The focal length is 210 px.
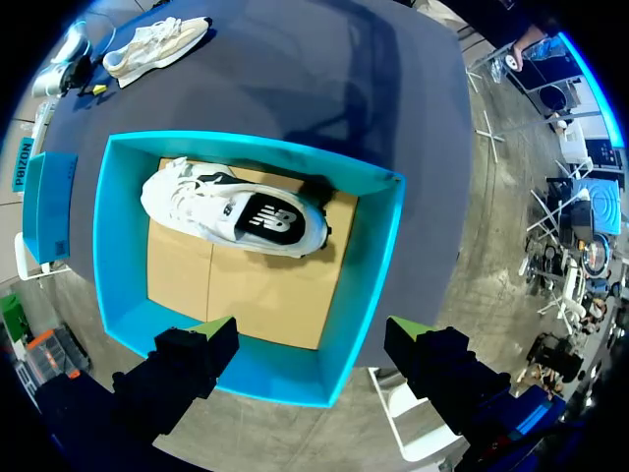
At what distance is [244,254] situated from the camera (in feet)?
1.04

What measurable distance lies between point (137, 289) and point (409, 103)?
2.046 ft

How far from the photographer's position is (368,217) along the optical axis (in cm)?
25.9

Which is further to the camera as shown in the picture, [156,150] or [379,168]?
[156,150]

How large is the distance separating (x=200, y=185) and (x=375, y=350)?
413mm

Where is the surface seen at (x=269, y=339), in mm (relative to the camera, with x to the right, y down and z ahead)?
(-77, 177, 337)

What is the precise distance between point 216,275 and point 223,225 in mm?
157

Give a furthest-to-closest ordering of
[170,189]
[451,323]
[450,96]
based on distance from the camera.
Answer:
1. [451,323]
2. [450,96]
3. [170,189]

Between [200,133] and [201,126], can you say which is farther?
[201,126]

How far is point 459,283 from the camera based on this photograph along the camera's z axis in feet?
4.08

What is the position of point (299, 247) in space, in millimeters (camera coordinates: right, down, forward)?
(-14, 7, 205)

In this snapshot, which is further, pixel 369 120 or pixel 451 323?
pixel 451 323

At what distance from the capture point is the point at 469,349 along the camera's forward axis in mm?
1372

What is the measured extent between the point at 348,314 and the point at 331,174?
0.558 feet

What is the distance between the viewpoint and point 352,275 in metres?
0.27

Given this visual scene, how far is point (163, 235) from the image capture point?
0.30 m

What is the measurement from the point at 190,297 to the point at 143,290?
0.11m

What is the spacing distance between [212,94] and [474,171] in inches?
64.51

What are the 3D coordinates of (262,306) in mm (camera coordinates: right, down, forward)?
(-84, 110, 329)

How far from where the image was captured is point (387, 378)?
1.26 metres

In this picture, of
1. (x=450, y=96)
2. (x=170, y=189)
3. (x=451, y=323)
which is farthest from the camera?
(x=451, y=323)

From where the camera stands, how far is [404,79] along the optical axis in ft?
0.96

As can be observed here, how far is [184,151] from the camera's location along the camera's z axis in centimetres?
22.6
